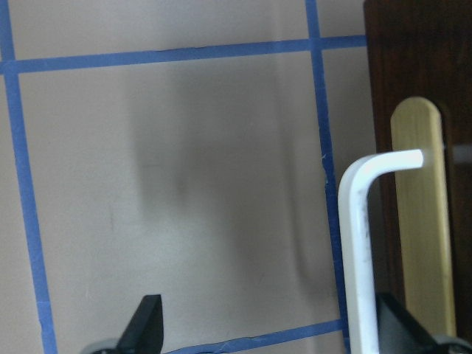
| EE-frame delta to the white hook near (357, 221) (inches; use signs: + is left and up and forward) | (-1.8, 1.4, 0.3) |
| tool tip to the brass pull plate near (420, 221) along axis (inches) | 0.7 |
| the brass pull plate near (420, 221) lateral displacement from the gripper axis (inches; positive means left) | -3.1 |
| Cam view up-or-down from the gripper's centerline for the brass pull plate near (420, 221) | up |
